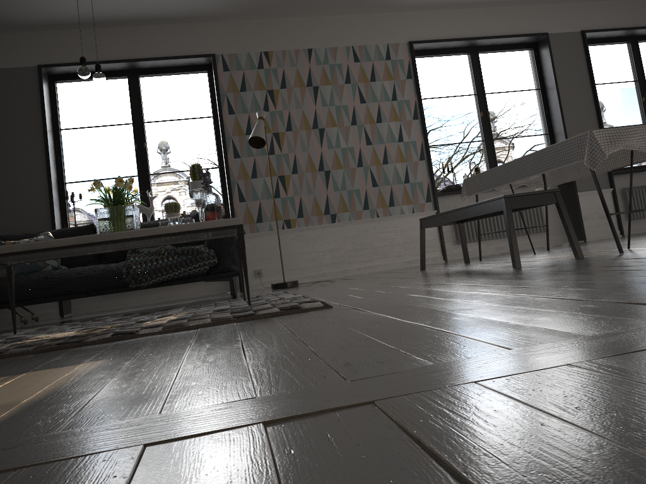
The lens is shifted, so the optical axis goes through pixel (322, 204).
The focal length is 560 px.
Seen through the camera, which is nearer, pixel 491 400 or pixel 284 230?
pixel 491 400

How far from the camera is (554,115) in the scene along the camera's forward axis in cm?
695

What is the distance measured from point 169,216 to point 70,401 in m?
4.97

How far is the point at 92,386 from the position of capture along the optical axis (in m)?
1.26

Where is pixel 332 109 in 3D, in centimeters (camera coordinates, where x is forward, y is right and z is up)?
(635, 10, 108)

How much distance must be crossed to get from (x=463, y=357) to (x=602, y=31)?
7322mm

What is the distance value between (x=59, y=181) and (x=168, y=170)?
31.3 metres

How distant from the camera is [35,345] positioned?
237 cm

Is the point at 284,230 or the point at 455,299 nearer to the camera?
the point at 455,299

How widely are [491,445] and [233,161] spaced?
568 centimetres

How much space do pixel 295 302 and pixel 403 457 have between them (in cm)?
215

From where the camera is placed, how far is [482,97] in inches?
273

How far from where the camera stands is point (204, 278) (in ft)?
13.9

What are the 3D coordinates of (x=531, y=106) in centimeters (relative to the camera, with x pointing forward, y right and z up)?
(4155, 1552, 723)

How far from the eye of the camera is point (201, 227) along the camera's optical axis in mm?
3045

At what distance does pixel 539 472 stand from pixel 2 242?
4.59 meters

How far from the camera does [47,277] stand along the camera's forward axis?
4.07 metres

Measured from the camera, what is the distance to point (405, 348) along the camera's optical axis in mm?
1189

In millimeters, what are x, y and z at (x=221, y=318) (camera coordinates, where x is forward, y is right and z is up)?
(2403, -436, -494)

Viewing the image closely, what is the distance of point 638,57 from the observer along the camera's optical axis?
24.3ft

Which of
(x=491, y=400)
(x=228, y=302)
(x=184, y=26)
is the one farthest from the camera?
(x=184, y=26)

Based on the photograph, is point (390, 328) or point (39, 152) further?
point (39, 152)

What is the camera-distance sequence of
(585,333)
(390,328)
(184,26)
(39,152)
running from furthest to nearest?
1. (184,26)
2. (39,152)
3. (390,328)
4. (585,333)
